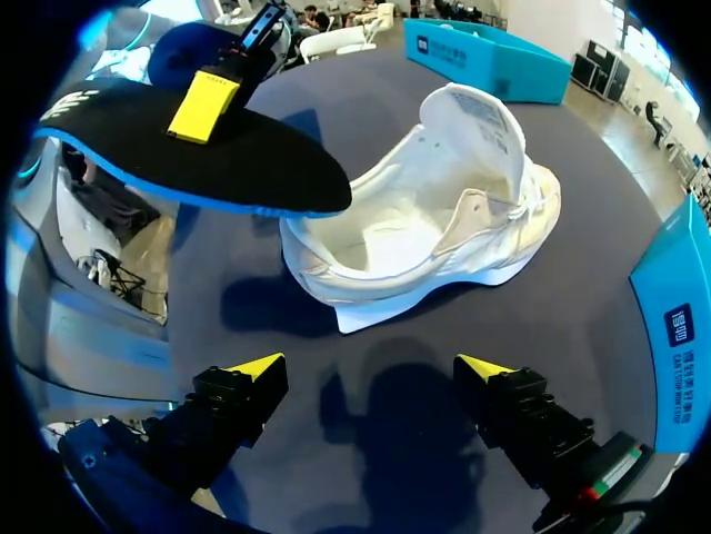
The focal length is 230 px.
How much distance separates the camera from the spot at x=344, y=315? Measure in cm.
20.2
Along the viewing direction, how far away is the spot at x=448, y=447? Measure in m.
0.158
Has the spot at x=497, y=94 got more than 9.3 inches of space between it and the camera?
Yes
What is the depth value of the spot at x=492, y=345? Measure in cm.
18.8
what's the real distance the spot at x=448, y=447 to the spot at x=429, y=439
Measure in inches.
0.8
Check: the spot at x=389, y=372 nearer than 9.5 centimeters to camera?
No
